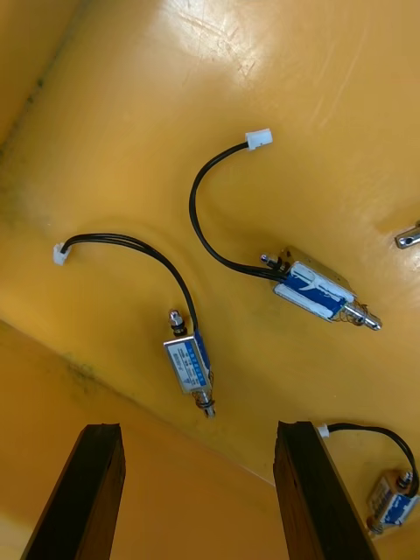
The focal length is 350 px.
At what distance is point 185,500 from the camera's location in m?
0.160

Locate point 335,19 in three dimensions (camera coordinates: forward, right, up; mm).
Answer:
(103, 41, 76)

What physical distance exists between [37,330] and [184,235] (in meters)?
0.083

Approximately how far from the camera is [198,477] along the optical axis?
0.173m

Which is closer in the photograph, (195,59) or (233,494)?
(195,59)

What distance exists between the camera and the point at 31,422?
0.136 meters

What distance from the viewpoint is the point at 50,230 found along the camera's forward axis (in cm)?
13.5

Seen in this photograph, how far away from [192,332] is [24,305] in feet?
0.247

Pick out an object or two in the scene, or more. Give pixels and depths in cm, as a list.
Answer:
- yellow bin (263,69): 10.9 cm

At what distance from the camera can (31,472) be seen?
124mm

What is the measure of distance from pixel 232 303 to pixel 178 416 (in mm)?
74

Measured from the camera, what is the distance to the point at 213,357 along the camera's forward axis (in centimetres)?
16.3

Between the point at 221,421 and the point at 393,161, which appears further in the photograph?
the point at 221,421

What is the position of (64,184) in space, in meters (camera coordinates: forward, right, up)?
(0.127, -0.051, 0.032)

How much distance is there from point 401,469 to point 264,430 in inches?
3.38

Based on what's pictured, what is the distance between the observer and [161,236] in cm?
13.5

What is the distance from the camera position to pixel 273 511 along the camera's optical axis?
19.2 centimetres

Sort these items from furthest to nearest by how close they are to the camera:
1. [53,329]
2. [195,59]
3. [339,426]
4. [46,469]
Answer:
[339,426] → [53,329] → [46,469] → [195,59]
